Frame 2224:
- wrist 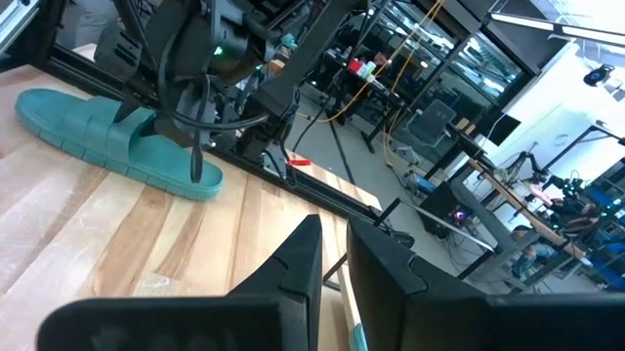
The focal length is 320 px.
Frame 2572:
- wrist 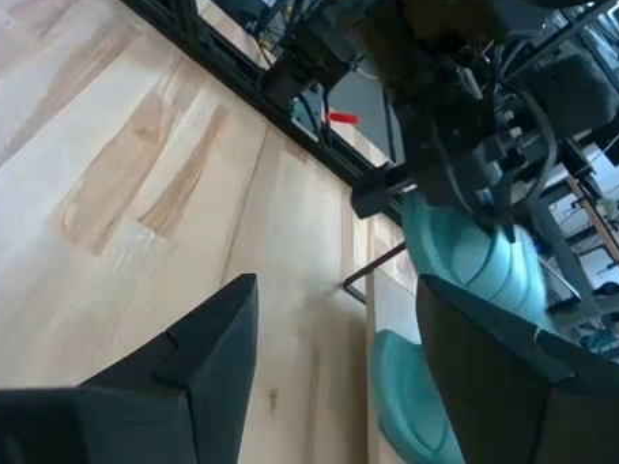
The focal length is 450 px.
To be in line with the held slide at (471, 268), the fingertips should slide 4.3 inches to the right.
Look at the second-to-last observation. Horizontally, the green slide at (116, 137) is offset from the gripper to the left.
